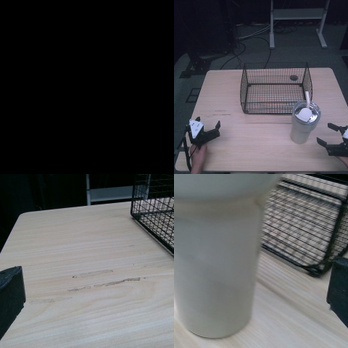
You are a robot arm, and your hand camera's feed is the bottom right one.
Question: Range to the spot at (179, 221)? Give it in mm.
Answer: 118 mm

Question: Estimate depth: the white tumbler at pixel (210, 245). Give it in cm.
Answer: 12.9 cm

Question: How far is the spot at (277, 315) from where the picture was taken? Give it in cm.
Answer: 22.8 cm

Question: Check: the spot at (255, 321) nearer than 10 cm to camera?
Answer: no

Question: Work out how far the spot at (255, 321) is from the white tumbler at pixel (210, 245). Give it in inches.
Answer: 4.6 in

